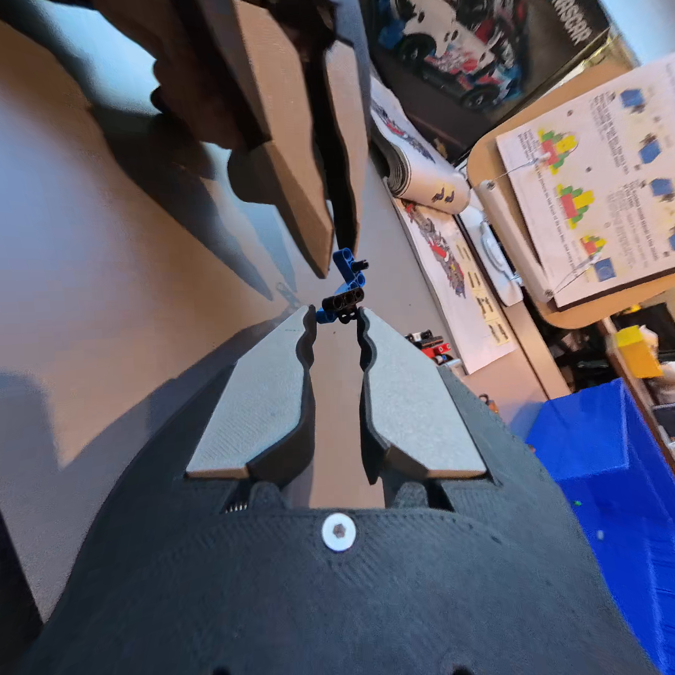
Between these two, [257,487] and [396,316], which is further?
[396,316]

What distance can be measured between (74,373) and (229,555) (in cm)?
10.9

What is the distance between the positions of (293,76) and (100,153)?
11.2cm

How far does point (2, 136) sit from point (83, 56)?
81 millimetres

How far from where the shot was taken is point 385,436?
71 mm

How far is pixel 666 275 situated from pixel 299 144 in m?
0.58

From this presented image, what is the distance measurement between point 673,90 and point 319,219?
2.032ft

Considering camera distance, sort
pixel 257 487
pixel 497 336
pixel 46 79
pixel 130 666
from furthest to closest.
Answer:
1. pixel 497 336
2. pixel 46 79
3. pixel 257 487
4. pixel 130 666

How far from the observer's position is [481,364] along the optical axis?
0.35 meters

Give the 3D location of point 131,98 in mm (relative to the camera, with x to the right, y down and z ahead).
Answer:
(-125, -145, 171)

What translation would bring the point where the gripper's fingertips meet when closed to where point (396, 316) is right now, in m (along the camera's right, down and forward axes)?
(0.058, -0.006, 0.123)

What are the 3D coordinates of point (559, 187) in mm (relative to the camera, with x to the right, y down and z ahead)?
(339, -229, 431)

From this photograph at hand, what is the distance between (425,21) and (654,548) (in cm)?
86.3

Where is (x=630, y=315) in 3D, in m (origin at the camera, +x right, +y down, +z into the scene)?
(2.605, -0.195, 2.515)

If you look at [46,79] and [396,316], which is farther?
[396,316]

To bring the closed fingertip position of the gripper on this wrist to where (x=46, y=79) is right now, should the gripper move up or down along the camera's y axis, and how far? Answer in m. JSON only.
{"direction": "up", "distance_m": 0.117}

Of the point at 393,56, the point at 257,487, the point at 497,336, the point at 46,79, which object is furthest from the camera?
the point at 393,56

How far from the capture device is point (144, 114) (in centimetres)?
17.3

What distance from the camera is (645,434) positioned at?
0.40 metres

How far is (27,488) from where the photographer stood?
0.09 metres

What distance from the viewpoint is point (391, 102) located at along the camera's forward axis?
1.598 ft

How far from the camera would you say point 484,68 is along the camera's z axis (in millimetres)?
467

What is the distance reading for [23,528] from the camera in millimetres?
90

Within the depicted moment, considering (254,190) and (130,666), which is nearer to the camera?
(130,666)

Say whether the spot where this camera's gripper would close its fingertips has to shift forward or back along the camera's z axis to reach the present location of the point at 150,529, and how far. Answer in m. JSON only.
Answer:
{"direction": "back", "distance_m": 0.099}

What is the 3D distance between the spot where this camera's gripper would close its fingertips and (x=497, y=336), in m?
0.37

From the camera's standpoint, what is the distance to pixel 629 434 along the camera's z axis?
0.41m
